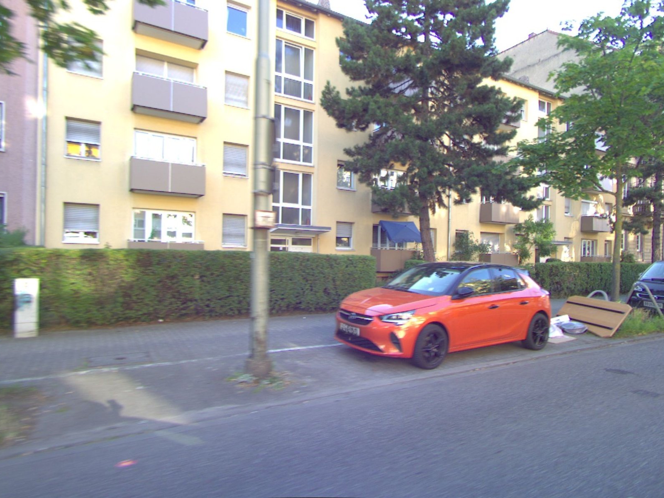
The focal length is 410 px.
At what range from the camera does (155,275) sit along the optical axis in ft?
26.1

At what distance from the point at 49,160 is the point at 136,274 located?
833 centimetres

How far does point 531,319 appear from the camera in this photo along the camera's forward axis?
7.15m

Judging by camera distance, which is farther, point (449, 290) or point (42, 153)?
point (42, 153)

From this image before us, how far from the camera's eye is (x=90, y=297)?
24.4 feet

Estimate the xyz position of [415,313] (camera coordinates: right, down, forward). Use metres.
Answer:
(1.14, 0.85, 5.66)

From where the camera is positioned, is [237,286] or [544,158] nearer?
[237,286]

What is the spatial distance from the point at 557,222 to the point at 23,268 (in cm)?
3016

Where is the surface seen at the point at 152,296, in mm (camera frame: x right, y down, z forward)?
(-3679, 927, 8232)

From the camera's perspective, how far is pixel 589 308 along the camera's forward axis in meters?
9.00

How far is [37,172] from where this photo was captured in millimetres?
12901

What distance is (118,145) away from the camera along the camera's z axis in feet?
46.4

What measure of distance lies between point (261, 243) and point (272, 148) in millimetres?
1141

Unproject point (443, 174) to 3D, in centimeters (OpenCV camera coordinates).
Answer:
(378, -243, 1408)

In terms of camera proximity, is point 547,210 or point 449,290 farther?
point 547,210

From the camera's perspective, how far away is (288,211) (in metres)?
20.6

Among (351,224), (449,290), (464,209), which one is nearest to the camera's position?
(449,290)

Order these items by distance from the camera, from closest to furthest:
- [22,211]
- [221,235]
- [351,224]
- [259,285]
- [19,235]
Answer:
[259,285] → [19,235] → [22,211] → [221,235] → [351,224]

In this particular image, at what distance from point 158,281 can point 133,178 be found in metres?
7.12

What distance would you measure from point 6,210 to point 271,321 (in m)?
10.2

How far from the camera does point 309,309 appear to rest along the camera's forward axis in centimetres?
1020

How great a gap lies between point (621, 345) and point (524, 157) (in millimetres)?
5589

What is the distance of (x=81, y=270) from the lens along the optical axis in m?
7.25
